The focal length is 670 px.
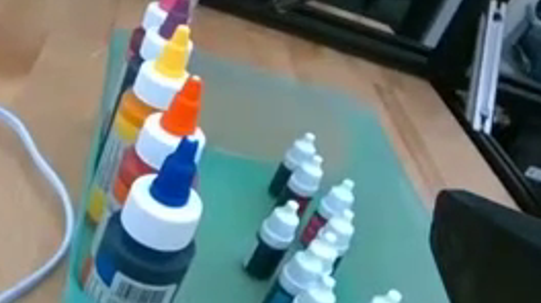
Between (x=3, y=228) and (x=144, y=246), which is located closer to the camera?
(x=144, y=246)

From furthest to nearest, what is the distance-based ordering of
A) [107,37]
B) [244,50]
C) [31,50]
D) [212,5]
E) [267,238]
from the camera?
1. [212,5]
2. [244,50]
3. [107,37]
4. [31,50]
5. [267,238]

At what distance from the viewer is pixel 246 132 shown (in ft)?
1.56

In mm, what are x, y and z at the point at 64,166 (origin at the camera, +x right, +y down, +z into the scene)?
(-123, 10, 384)

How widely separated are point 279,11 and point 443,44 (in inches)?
7.85

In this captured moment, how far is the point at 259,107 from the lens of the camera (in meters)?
0.47

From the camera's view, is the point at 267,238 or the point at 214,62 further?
the point at 214,62

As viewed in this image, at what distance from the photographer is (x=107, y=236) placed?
243 mm

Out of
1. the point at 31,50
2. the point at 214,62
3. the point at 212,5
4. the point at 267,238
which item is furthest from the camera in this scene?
the point at 212,5

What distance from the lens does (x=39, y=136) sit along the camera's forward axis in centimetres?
40.0

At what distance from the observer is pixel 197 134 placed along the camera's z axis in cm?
27.2

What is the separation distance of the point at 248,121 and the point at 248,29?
301 millimetres

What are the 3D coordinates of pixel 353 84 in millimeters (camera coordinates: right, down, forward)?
(83, -71, 728)

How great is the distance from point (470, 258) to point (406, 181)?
1.024 feet

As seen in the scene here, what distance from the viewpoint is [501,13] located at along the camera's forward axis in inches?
30.77

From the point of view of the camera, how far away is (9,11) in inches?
21.11

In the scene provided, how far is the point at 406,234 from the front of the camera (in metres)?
0.40

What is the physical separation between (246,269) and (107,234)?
14.3 centimetres

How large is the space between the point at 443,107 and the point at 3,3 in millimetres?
483

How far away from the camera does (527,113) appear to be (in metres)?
0.80

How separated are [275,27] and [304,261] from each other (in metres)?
0.48

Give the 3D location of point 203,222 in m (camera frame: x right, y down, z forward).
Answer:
(-0.041, 0.042, 0.398)

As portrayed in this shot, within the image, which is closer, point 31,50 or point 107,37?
point 31,50
